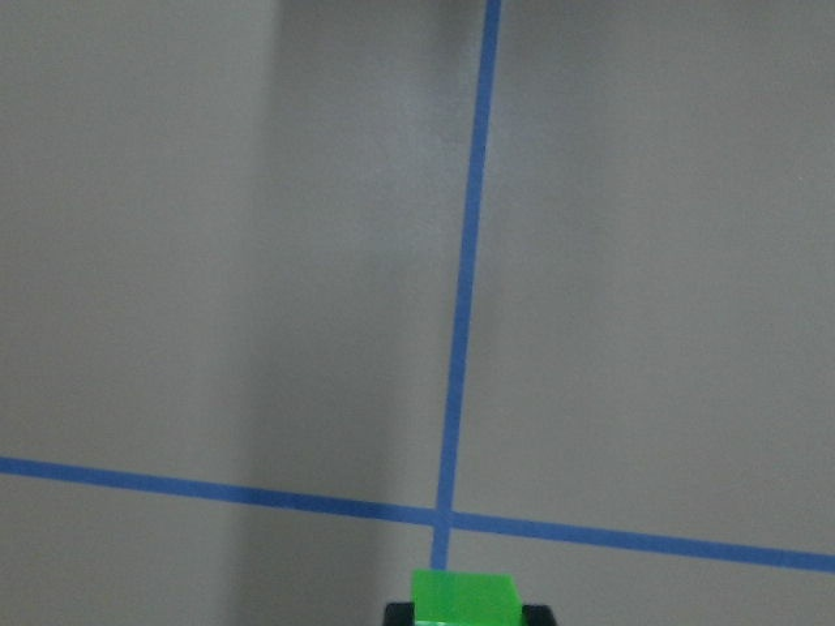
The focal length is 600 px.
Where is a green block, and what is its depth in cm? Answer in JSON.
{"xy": [453, 599], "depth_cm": 16.0}
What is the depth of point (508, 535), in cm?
36.3
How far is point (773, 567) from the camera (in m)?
0.357
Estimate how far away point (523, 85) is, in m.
0.401
